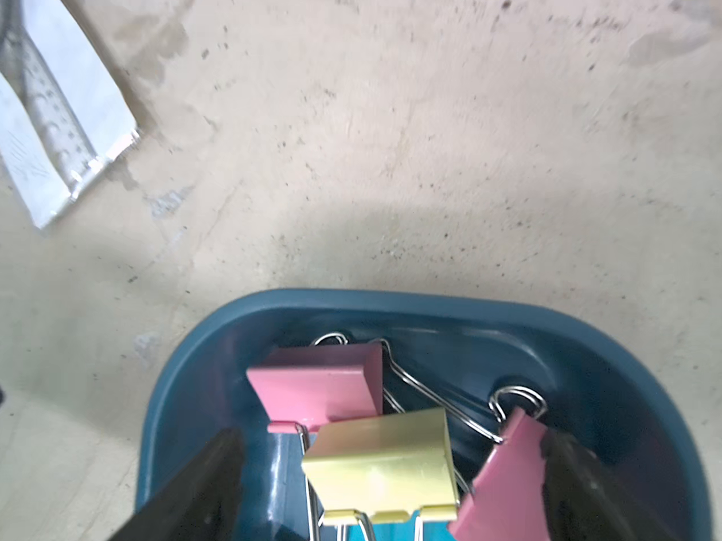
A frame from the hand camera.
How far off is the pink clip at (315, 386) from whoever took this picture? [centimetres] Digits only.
15.1

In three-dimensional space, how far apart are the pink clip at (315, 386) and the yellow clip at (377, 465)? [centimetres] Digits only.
3.5

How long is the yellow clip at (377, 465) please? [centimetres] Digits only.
5.3

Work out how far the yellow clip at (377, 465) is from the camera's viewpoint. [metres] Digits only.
0.138

